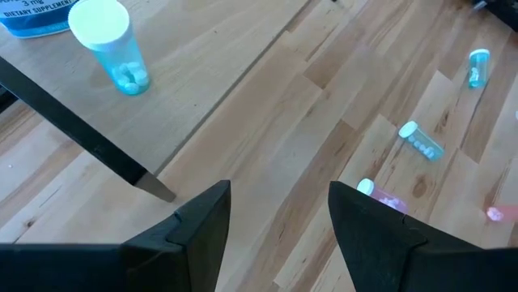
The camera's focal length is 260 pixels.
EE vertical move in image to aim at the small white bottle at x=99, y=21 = up
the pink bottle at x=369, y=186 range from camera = 33.9 centimetres
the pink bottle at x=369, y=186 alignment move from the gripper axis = 13.0 centimetres right, then 10.6 centimetres down
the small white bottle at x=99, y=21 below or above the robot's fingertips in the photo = above
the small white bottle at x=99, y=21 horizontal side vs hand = left
